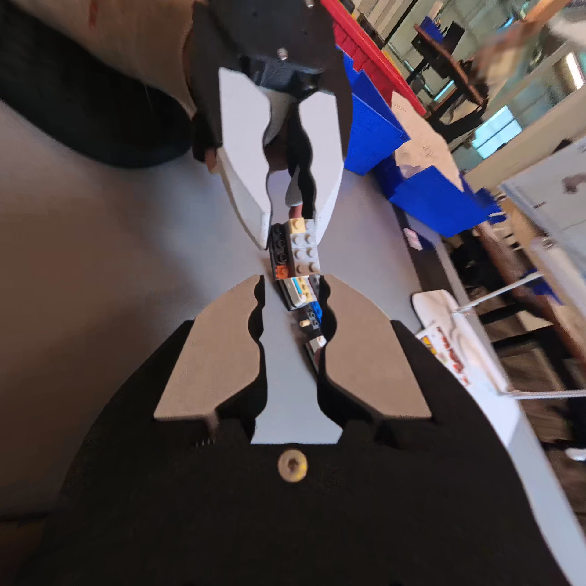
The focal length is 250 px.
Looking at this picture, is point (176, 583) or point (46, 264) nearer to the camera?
point (176, 583)

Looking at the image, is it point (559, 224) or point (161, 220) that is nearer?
point (161, 220)

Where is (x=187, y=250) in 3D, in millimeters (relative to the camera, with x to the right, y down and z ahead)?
(-83, -33, 195)

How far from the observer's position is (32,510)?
99 mm

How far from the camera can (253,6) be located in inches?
5.13

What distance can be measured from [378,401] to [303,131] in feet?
0.479

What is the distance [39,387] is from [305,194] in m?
0.169

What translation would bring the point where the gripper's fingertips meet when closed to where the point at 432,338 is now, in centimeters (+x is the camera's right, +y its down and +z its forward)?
(19.7, 7.2, 20.4)

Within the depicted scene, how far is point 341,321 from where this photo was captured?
93mm

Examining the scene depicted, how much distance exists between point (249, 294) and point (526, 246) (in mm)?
371

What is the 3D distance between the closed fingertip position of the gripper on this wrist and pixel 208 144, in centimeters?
9.5

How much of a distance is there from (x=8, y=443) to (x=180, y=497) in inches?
4.62

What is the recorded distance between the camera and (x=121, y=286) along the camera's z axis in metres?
0.156

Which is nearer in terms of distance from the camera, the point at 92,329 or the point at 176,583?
the point at 176,583

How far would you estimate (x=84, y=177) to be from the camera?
174 millimetres

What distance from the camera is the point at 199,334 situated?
0.287 ft

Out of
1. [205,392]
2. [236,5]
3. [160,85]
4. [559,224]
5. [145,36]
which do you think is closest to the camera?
[205,392]

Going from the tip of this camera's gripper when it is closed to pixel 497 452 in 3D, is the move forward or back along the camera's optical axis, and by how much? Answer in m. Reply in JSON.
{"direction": "back", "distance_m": 0.089}

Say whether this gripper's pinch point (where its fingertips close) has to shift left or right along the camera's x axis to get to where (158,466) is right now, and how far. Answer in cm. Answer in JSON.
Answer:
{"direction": "left", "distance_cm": 2.9}

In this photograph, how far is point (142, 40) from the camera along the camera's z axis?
0.176m

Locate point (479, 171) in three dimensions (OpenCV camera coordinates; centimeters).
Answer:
(325.2, -211.7, 429.1)

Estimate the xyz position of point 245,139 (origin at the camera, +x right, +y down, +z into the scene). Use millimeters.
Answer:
(-25, -81, 130)

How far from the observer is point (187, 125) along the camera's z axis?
0.243 metres

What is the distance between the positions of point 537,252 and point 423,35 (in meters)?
3.708

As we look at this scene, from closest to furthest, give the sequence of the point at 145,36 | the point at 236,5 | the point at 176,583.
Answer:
the point at 176,583 → the point at 236,5 → the point at 145,36

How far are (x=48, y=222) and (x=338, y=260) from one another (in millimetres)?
264

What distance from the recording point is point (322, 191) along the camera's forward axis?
14.5cm
